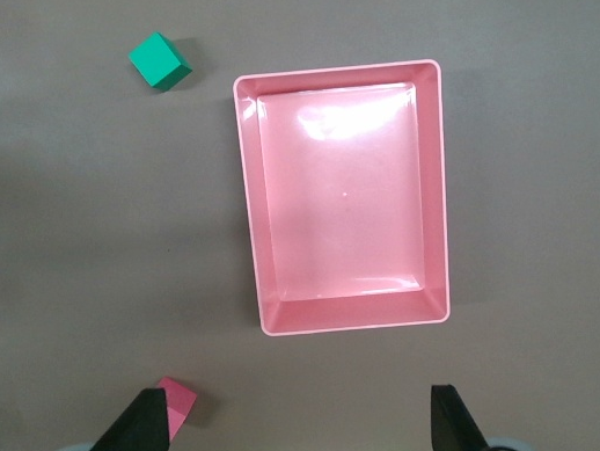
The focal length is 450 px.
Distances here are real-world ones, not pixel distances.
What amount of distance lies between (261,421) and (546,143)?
596 mm

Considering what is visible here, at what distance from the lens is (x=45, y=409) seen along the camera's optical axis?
731mm

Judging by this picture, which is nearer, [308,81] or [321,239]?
[308,81]

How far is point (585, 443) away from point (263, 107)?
28.34 inches

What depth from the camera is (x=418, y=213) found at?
63.0cm

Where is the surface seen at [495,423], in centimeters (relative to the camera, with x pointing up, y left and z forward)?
(-31.4, -30.9, 68.3)

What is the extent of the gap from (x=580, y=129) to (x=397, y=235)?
0.960 ft

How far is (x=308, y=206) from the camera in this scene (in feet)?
2.10

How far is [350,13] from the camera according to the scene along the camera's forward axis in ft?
1.94

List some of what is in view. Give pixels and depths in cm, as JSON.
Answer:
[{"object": "pink tray", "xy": [338, 71], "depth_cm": 52.5}]

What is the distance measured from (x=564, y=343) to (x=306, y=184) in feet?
1.50

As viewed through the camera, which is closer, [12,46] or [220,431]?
[12,46]

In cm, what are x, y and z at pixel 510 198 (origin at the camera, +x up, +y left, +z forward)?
(3.8, -29.9, 61.8)

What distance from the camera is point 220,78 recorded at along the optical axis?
619 mm

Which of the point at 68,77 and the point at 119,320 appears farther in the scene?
the point at 119,320

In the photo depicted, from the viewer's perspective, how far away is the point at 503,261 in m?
0.64

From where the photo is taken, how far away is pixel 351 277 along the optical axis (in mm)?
655

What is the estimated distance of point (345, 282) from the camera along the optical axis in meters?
0.66
